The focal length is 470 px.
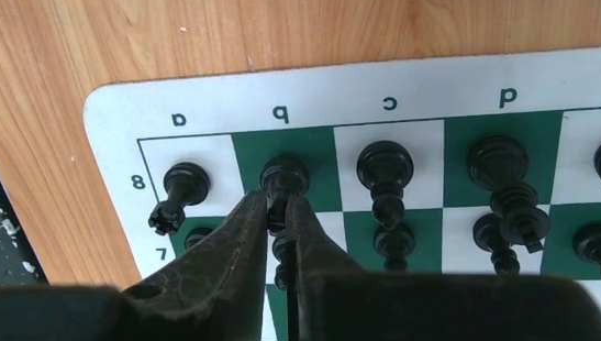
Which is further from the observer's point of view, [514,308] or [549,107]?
[549,107]

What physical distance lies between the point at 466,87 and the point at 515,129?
2.3 cm

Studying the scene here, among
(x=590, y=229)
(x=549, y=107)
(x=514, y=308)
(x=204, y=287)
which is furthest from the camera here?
(x=590, y=229)

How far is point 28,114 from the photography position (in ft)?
0.586

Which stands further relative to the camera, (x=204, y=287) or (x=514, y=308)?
(x=204, y=287)

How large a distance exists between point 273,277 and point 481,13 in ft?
0.431

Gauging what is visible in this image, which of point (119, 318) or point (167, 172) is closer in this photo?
point (119, 318)

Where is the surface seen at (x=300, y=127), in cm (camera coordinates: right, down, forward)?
(0.0, -1.5, 16.6)

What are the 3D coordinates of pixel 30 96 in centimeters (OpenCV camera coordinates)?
(-10.2, -2.8, 17.4)

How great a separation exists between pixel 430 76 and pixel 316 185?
57mm

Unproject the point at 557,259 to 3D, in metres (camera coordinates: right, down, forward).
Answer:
(0.098, 0.034, 0.182)

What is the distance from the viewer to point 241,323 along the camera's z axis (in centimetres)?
9.9

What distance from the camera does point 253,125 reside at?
0.168 m

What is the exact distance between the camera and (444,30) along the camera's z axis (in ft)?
0.470

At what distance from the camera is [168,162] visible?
0.180 meters

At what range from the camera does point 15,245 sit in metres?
0.219

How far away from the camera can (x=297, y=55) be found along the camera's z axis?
0.154 m

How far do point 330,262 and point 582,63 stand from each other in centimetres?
10.9

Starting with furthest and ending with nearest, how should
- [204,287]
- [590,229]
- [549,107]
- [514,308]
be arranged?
[590,229] → [549,107] → [204,287] → [514,308]

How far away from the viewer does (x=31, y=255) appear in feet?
0.727

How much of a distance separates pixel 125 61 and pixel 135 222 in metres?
0.071

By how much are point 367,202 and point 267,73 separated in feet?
0.202

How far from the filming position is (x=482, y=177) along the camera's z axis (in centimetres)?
15.8
